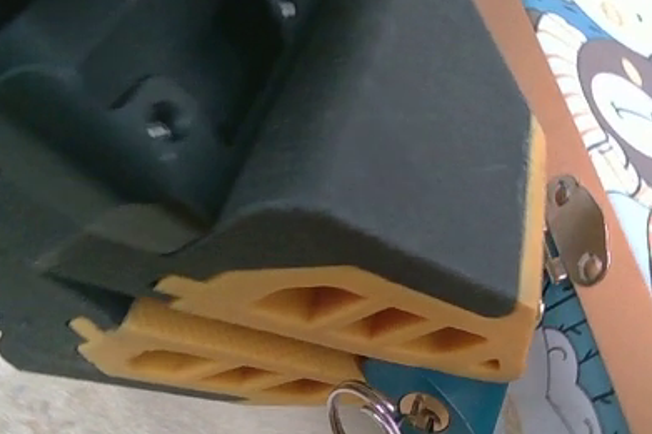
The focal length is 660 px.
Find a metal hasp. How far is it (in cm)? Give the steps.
Position in the image: (579, 241)
Edges: (577, 181), (577, 284)
Size in the image = 284 - 181 = 103 px
True size: about 2.0 cm
Distance from the camera = focal length * true size / size in the image = 660 * 2.0 / 103 = 12.8 cm
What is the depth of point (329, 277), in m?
0.064
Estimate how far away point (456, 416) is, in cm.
10.1
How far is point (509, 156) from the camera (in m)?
0.082
